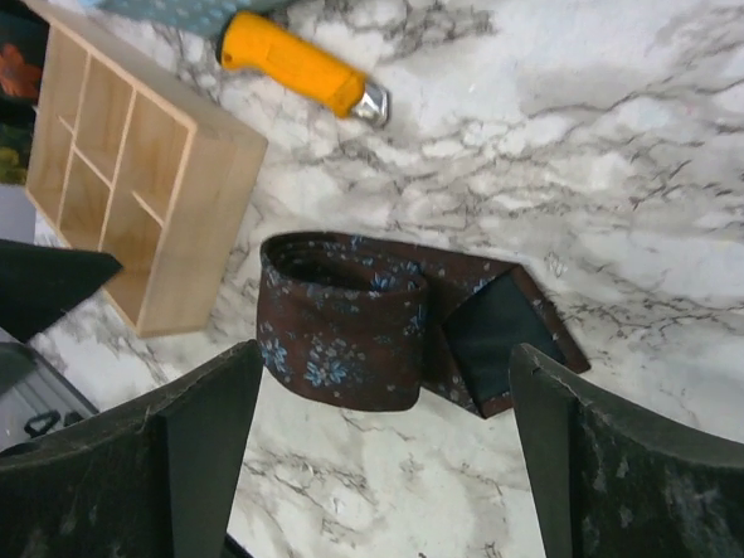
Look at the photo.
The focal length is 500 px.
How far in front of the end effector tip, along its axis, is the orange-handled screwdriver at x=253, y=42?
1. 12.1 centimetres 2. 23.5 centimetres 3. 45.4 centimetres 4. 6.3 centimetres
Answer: 2
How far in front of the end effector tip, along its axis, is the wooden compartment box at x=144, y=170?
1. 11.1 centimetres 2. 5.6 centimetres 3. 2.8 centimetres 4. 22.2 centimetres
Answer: 4
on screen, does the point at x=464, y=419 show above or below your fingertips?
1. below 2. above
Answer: 1
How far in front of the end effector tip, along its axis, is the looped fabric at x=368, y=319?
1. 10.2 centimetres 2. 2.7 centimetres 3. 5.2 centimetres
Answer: 3
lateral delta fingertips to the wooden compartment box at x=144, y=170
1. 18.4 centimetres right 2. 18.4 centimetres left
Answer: 2
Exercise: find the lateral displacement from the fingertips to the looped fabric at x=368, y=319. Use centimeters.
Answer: 0.9 centimetres left
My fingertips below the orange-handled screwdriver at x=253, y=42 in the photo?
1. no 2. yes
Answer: 2
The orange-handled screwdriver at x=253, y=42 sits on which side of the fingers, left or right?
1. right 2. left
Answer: 2
